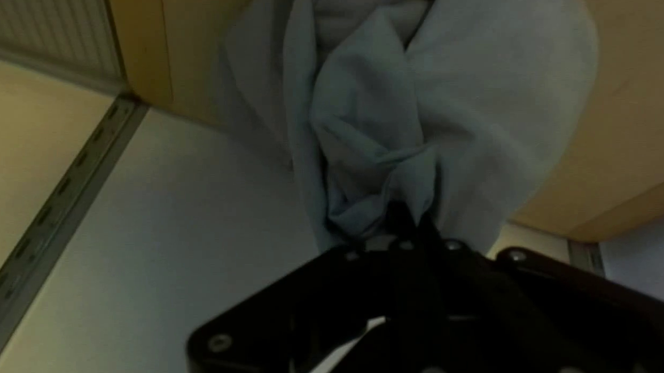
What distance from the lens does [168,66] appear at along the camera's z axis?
42.5 centimetres

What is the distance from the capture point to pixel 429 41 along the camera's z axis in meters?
0.166

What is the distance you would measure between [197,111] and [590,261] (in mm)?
557

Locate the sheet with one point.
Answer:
[479,106]

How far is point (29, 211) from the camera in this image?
415 millimetres

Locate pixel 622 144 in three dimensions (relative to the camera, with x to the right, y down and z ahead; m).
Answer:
(0.274, -0.040, 0.372)

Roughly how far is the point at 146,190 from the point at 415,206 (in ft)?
1.282

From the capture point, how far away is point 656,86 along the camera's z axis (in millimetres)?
310

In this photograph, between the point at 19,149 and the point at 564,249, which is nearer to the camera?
the point at 19,149

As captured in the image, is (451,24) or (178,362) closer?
(178,362)

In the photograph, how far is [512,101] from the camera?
171 millimetres

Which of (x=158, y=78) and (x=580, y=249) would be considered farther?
(x=580, y=249)

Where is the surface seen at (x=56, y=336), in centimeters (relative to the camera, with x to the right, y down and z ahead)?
(-26.3, 14.3, 37.4)

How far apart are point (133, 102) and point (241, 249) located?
0.787 feet

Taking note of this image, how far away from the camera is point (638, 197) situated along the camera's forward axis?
0.431 metres

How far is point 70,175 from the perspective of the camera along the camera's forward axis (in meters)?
0.440

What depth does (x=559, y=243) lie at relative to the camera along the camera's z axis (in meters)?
0.548

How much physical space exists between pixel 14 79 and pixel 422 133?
0.540 m
